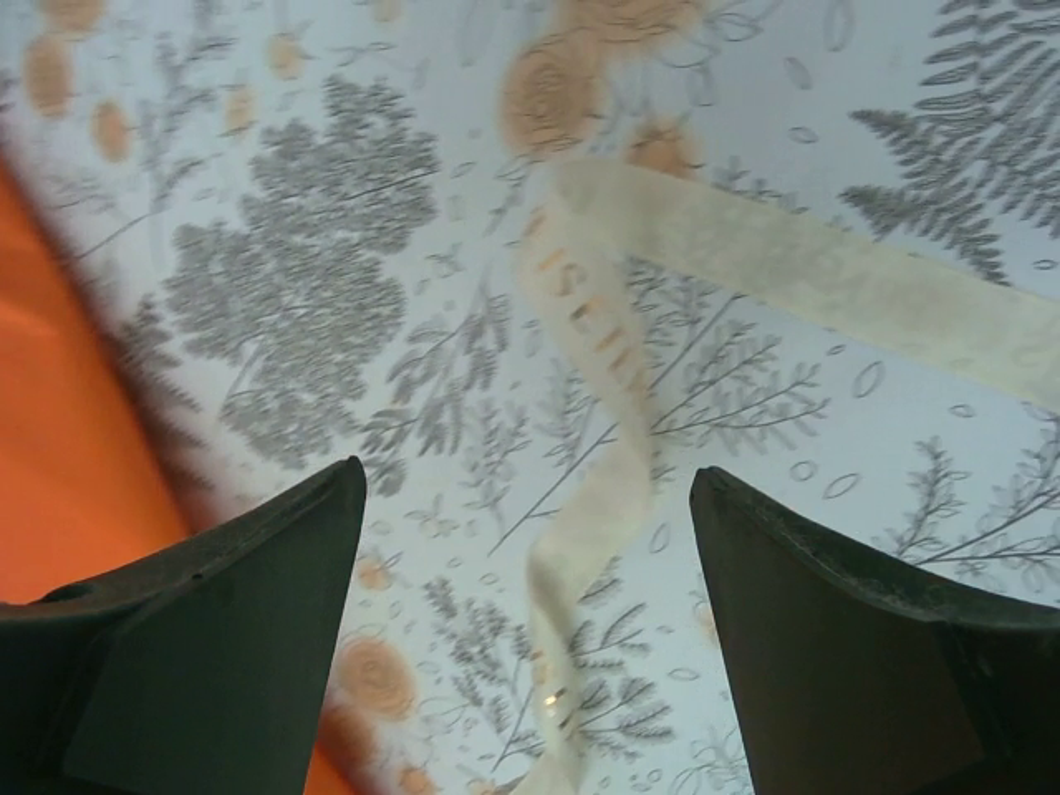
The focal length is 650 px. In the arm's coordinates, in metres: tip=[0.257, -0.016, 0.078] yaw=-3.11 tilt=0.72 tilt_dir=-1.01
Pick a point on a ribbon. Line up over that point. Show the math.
Ribbon: at (630, 451)
Where the gripper would land: (613, 405)
Error right in the picture ≈ 0.006 m
Error up in the picture ≈ -0.015 m
Picture right, in the arm's axes = (cos(yaw), sin(yaw)) = (cos(-3.11), sin(-3.11)) = (-1.000, -0.032)
Picture up, in the arm's axes = (-sin(yaw), cos(yaw)) = (0.032, -1.000)
Move = error right * picture right + error up * picture up = 0.006 * (-1.000, -0.032) + (-0.015) * (0.032, -1.000) = (-0.006, 0.015) m
Goal = tip + move = (0.257, -0.016) + (-0.006, 0.015) = (0.251, -0.001) m
Length of the move = sqrt((-0.006)^2 + 0.015^2) = 0.016 m
Lined up before moving (within 0.02 m)? 0.016 < 0.02, so yes
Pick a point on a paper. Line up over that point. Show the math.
Paper: at (67, 448)
Where the gripper would land: (613, 405)
Error right in the picture ≈ -0.217 m
Error up in the picture ≈ -0.032 m
Picture right, in the arm's axes = (cos(yaw), sin(yaw)) = (cos(-3.11), sin(-3.11)) = (-1.000, -0.032)
Picture up, in the arm's axes = (-sin(yaw), cos(yaw)) = (0.032, -1.000)
Move = error right * picture right + error up * picture up = -0.217 * (-1.000, -0.032) + (-0.032) * (0.032, -1.000) = (0.216, 0.039) m
Goal = tip + move = (0.257, -0.016) + (0.216, 0.039) = (0.473, 0.023) m
Length of the move = sqrt(0.216^2 + 0.039^2) = 0.219 m
Lined up before moving (within 0.02 m)? 0.219 >= 0.02, so no
